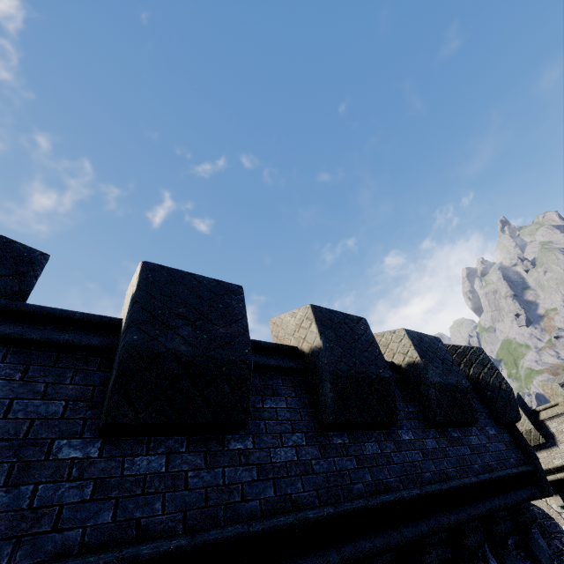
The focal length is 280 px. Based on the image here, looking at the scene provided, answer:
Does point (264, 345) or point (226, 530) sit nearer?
point (226, 530)

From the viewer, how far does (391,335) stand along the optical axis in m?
6.07

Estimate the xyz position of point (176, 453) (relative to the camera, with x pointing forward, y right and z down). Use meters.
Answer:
(2.71, -1.01, 1.65)

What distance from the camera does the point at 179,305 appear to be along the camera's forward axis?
3209 mm

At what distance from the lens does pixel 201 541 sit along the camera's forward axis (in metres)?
2.34

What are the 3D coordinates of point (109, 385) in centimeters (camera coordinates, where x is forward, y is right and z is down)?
(256, -156, 94)

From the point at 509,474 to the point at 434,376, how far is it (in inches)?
91.9

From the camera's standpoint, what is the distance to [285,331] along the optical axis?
5.01m

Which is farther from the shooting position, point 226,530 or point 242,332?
point 242,332

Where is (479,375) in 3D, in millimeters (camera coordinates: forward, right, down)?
(7047, 4944, 2345)

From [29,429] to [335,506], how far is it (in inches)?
121

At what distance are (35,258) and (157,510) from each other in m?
3.13

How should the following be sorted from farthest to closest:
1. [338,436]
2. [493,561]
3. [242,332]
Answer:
[493,561], [338,436], [242,332]

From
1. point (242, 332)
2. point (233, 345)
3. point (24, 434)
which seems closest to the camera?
point (24, 434)

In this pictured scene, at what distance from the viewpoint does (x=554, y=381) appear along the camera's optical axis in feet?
42.2

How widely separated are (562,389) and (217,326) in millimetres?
16253

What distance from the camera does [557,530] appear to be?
17.3 m

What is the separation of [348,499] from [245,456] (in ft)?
4.60

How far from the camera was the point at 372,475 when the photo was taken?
3729mm

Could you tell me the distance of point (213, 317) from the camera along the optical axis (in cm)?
336

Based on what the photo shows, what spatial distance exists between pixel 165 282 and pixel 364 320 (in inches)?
139

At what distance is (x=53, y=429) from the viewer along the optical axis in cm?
235

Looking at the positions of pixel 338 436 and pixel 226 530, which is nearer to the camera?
pixel 226 530
